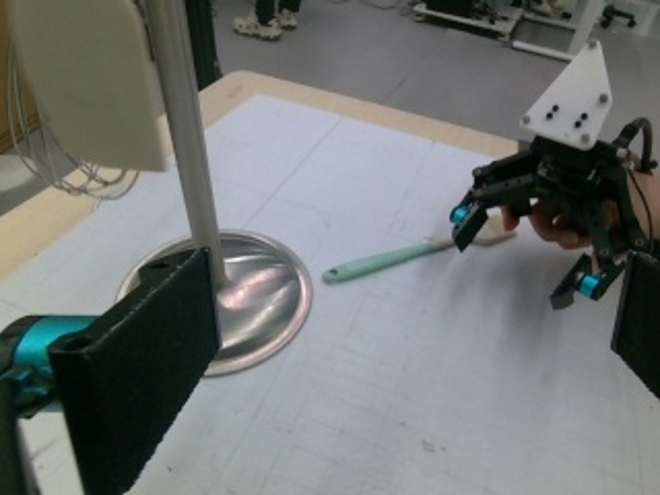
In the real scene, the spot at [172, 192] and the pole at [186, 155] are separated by 20.1 cm, point to point.
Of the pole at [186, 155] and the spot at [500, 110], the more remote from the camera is the spot at [500, 110].
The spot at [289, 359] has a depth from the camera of 32.8 cm.
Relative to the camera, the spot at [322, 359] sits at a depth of 32.9 cm.
